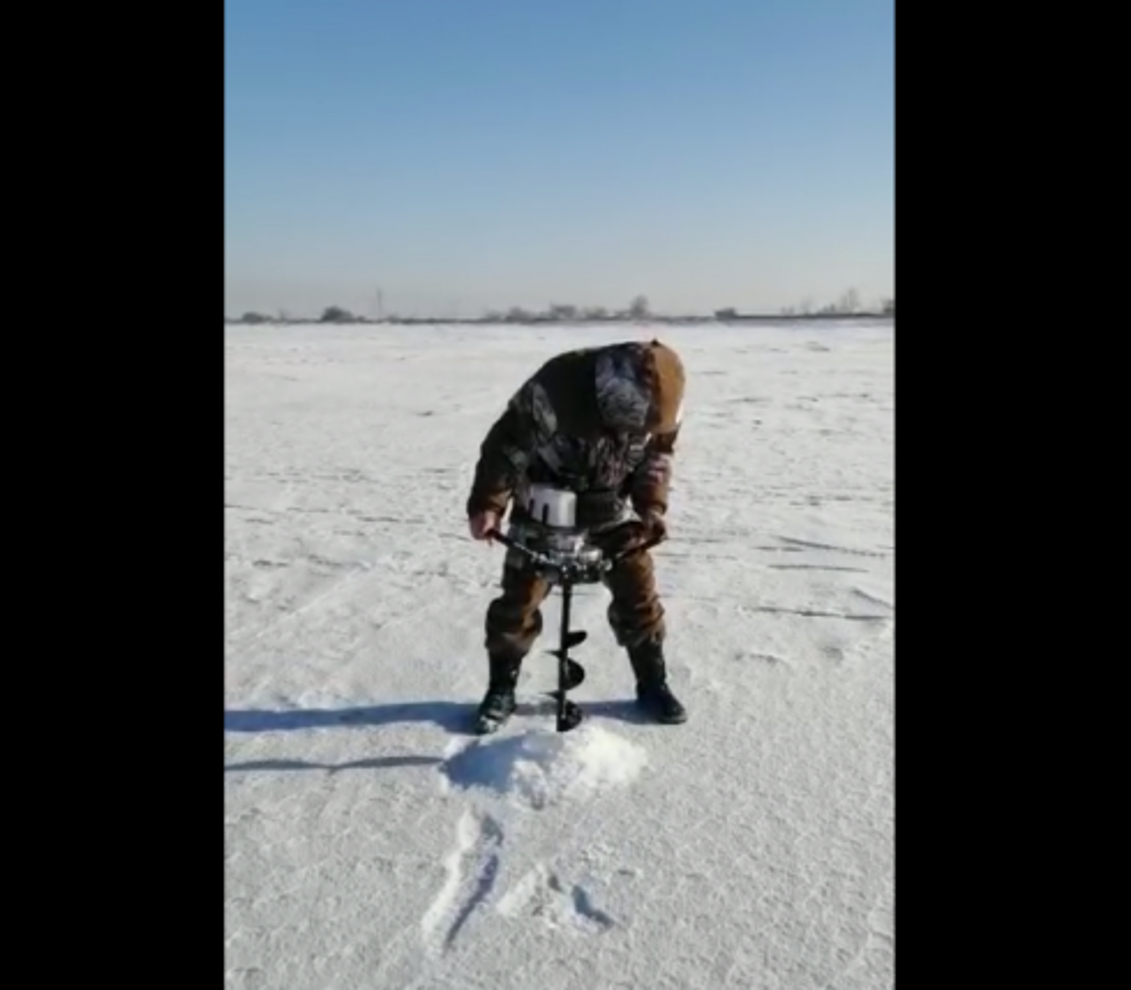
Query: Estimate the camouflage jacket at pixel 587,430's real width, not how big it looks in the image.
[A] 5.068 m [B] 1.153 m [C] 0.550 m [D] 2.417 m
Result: [C] 0.550 m
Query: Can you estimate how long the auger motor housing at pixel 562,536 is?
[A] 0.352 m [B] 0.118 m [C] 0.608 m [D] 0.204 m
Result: [A] 0.352 m
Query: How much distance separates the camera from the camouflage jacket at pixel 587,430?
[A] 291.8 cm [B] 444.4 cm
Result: [B] 444.4 cm
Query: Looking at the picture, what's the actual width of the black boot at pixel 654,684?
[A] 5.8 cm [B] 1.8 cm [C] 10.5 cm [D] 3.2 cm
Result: [C] 10.5 cm
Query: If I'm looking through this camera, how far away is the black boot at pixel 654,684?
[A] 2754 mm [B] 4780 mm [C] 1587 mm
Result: [B] 4780 mm
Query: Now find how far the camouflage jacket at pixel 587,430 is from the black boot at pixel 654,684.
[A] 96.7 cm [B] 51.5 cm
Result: [A] 96.7 cm
